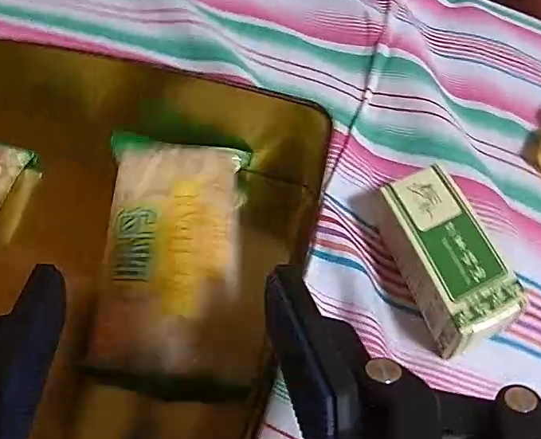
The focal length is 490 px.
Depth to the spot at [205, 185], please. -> The camera sees the spot at [205, 185] at a depth of 18.9 centimetres.
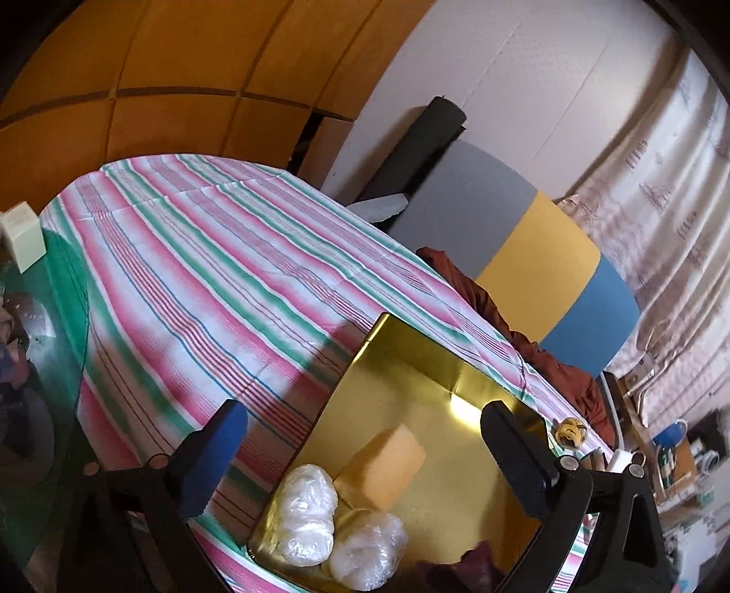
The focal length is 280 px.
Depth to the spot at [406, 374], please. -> The camera sees the spot at [406, 374] at a depth of 33.0 centimetres.
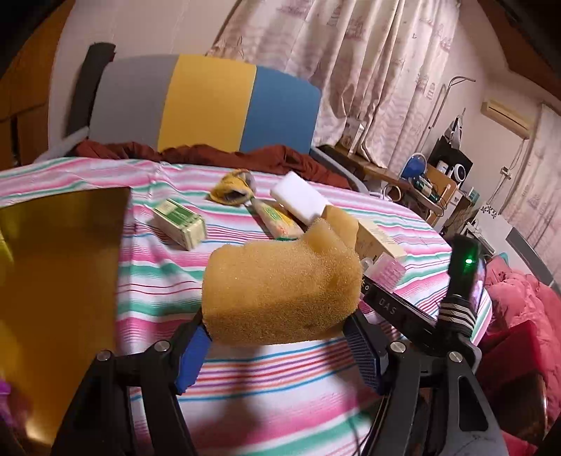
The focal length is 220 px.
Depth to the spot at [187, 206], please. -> The camera sees the spot at [187, 206] at a depth of 28.5 centimetres.
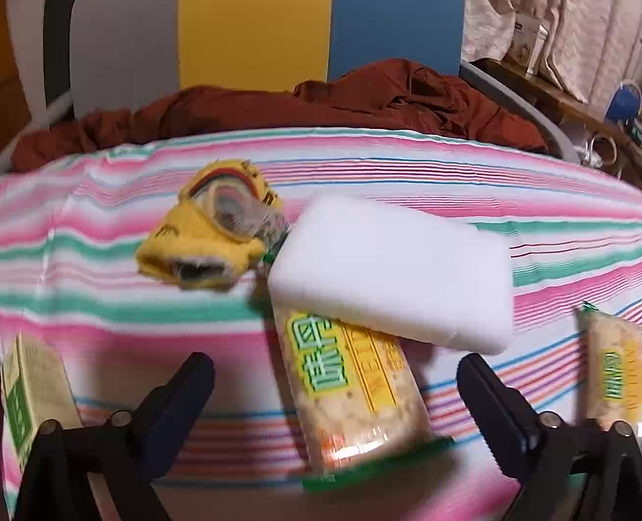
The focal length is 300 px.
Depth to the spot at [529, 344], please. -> The camera sees the spot at [529, 344] at a depth of 13.8 centimetres.
